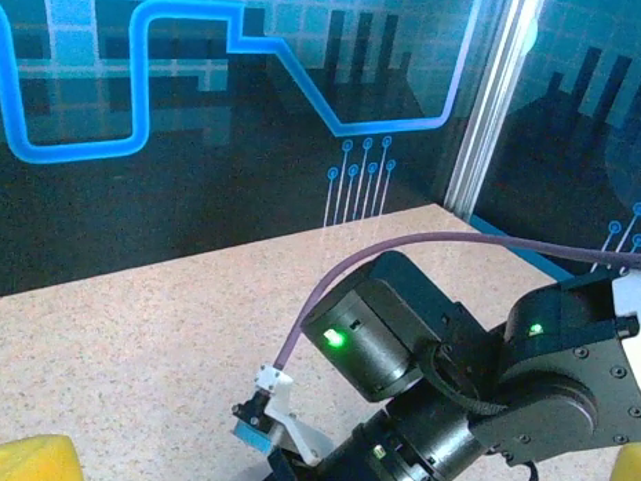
Q1. Give the 3D distance separating the surface at x=207, y=40 and the surface at x=235, y=458. Give it in centimetres.
A1. 41.0 cm

Q2. Along the viewing direction, how far away is the surface at x=494, y=372? Give it in centimetres.
A2. 27.8 cm

Q3. Find the distance between the surface at x=8, y=324 and the surface at x=21, y=8. Give it in centimetres.
A3. 29.0 cm

Q4. How far into the scene is the surface at x=8, y=324, counting from the camera? Give it in centimetres.
A4. 53.0 cm

